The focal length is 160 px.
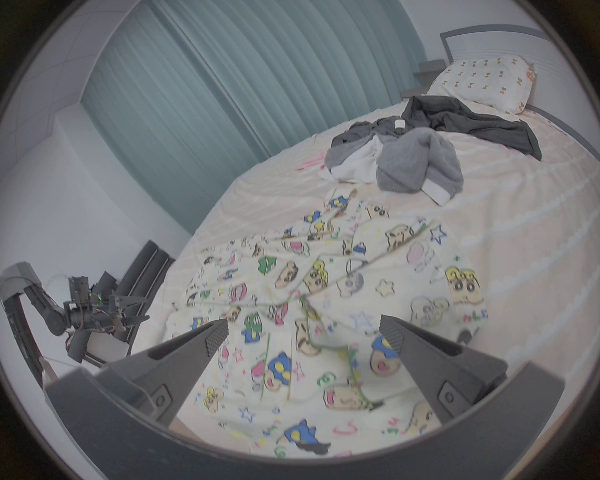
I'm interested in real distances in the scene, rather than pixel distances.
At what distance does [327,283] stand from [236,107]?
1554 millimetres

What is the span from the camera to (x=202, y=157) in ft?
4.539

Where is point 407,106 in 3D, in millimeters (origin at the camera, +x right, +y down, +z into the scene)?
(313, -384, 327)

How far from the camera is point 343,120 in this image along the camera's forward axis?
1.146m

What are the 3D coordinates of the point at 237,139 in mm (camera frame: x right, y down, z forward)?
(-567, -913, 1275)

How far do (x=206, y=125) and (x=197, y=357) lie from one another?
1.753 m

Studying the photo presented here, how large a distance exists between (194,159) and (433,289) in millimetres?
1962

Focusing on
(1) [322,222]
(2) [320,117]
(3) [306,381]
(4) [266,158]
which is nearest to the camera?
(3) [306,381]

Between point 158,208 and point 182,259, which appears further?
point 158,208

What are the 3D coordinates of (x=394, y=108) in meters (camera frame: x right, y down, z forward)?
(0.564, -0.780, 0.706)

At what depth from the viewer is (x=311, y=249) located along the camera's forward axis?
273 millimetres

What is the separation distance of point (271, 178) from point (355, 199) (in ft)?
1.774

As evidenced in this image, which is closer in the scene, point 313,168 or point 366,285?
point 366,285

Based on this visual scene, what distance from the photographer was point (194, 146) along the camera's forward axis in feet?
4.236

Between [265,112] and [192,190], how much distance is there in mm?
1209

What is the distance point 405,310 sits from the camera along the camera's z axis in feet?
0.499

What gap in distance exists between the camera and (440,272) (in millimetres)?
154

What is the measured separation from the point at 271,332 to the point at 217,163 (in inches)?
67.60

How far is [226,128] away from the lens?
1.195 metres

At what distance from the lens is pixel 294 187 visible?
52.0 centimetres

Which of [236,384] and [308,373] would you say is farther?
[236,384]

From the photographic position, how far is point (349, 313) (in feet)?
0.595

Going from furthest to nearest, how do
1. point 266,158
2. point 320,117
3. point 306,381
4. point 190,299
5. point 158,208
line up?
point 158,208 > point 266,158 > point 320,117 > point 190,299 > point 306,381
